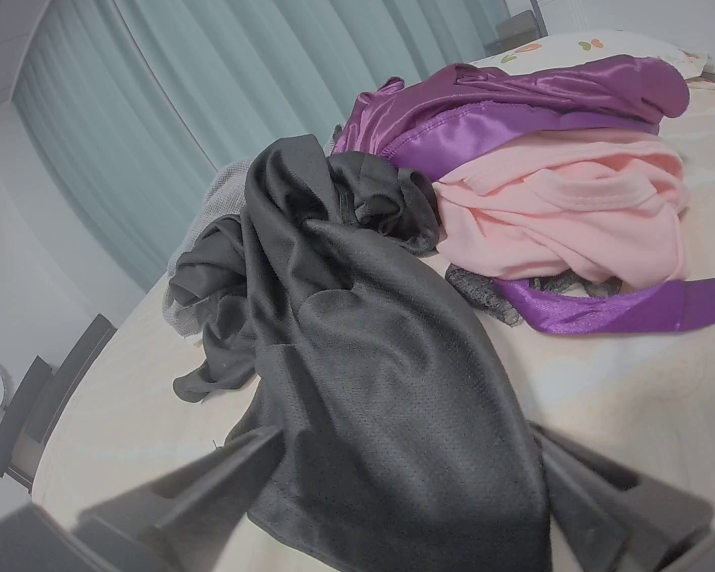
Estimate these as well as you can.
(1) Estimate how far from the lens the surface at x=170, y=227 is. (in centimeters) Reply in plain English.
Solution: Roughly 169.8 centimeters from the viewpoint.
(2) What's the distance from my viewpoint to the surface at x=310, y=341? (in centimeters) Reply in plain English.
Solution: About 16.5 centimeters from the camera.
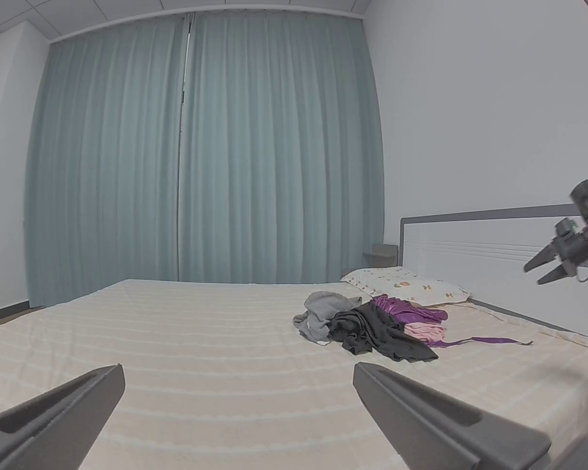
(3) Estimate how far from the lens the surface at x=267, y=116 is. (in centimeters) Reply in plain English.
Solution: Roughly 193.9 centimeters from the viewpoint.
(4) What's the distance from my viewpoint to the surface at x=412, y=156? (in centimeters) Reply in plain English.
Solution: About 172.5 centimeters from the camera.
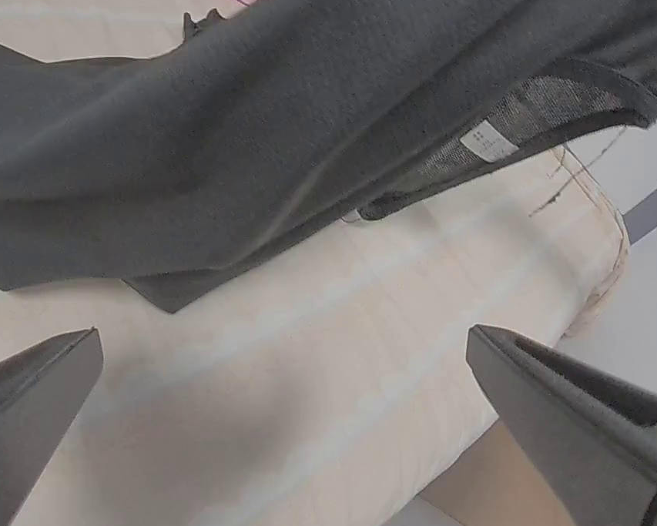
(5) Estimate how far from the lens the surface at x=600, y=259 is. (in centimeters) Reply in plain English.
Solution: Roughly 60.2 centimeters from the viewpoint.
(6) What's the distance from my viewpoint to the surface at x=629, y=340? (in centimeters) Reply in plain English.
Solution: About 75.8 centimeters from the camera.
